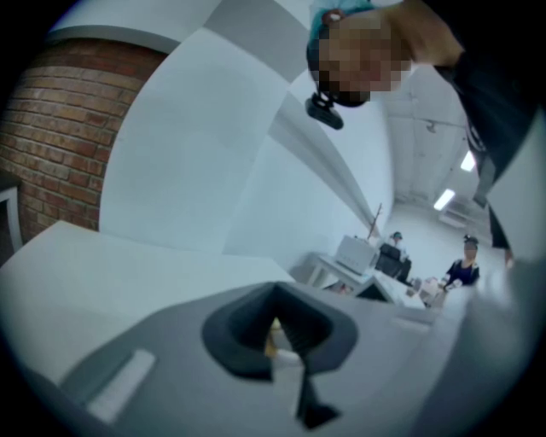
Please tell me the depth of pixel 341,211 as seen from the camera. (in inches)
47.2 in

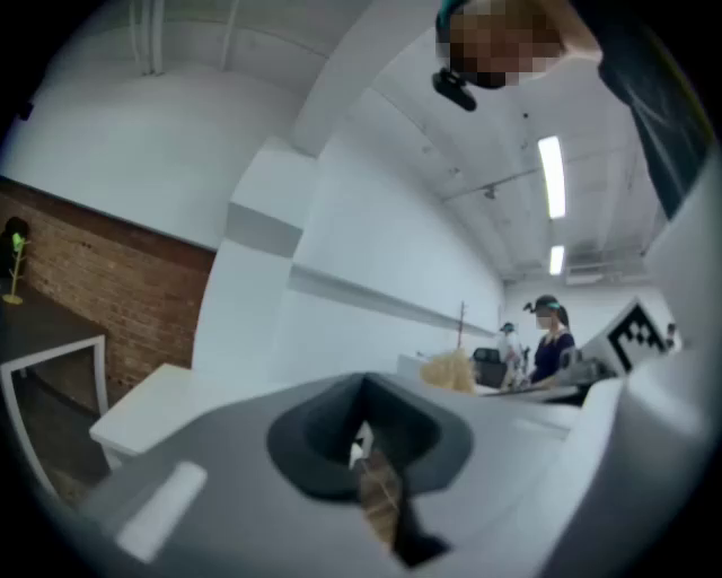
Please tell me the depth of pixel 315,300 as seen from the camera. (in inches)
43.1 in

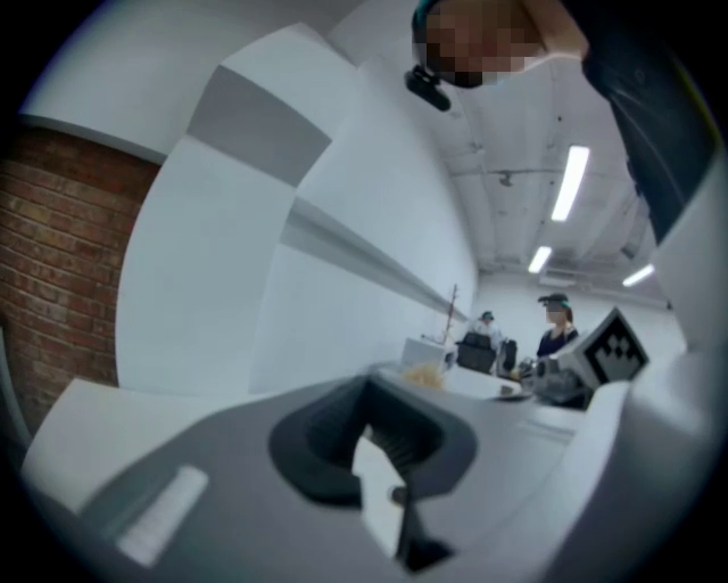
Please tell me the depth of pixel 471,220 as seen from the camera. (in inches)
101.1 in

